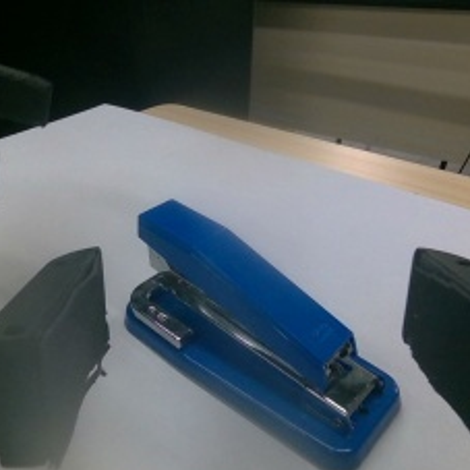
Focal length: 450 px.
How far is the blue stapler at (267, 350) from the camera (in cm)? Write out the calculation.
Real size ≈ 12.7 cm
Opposite edges: (152, 260), (377, 436)
Apparent size = sqrt((377 - 152)^2 + (436 - 260)^2) = 286 px
Depth = focal length * real size / apparent size = 450 * 12.7 / 286 = 20.0 cm
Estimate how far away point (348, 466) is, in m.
0.16
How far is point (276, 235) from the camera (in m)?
0.30
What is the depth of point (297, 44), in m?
1.46
